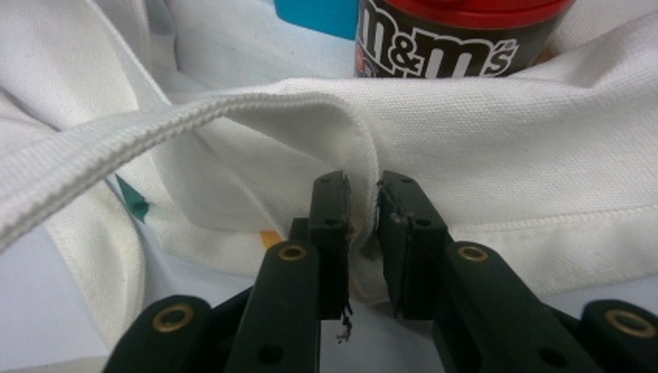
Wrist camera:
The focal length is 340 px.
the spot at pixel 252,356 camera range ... 2 inches.
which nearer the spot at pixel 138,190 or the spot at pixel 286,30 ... The spot at pixel 138,190.
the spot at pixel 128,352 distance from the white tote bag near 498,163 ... 4 inches.
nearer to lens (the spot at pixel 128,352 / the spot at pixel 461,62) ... The spot at pixel 128,352.
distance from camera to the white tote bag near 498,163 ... 4 inches.
